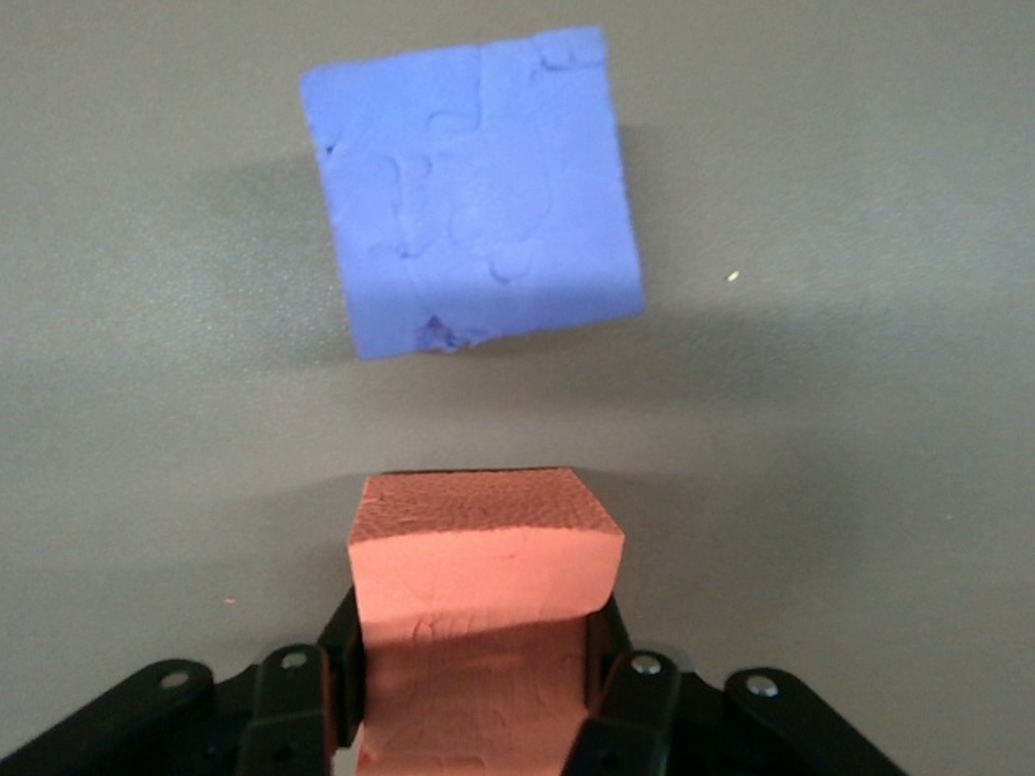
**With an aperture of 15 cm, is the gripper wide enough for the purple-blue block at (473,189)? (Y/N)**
Y.

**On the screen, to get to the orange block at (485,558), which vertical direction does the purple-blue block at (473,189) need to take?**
Down.

